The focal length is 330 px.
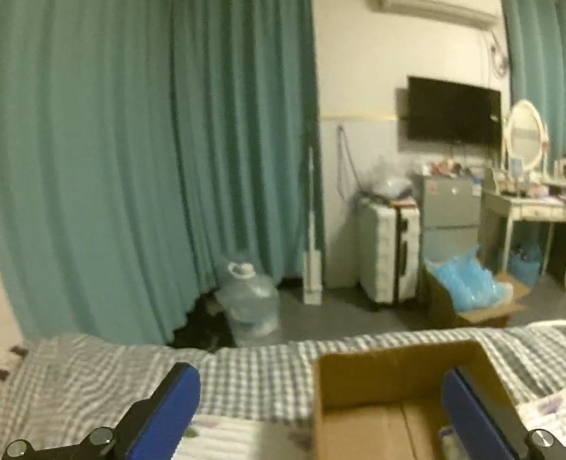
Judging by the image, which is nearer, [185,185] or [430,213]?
[430,213]

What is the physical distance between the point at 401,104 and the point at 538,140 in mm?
1067

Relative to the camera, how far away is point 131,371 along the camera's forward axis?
1.669 ft

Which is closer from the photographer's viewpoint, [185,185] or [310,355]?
[310,355]

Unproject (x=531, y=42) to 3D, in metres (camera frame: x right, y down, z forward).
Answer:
(1.692, -1.457, 1.613)

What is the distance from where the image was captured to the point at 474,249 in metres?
1.721

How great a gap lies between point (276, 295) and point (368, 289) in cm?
63.5

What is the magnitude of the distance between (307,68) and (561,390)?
2020 millimetres

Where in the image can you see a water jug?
[249, 301]

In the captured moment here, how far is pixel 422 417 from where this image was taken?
0.354m

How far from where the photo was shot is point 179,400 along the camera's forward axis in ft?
0.305

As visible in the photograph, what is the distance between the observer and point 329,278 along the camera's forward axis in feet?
7.184

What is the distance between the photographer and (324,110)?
1941mm

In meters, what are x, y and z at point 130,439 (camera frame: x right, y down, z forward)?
(-0.041, 0.051, 0.067)

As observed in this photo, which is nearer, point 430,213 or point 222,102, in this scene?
point 430,213

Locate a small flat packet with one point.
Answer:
[455, 450]

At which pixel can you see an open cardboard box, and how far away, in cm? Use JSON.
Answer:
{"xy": [375, 433], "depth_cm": 34.6}

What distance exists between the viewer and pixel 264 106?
1961 millimetres

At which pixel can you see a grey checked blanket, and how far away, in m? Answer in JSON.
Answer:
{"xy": [256, 363], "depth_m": 0.516}

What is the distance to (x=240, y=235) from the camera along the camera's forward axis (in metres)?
2.172

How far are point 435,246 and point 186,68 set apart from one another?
1827 millimetres
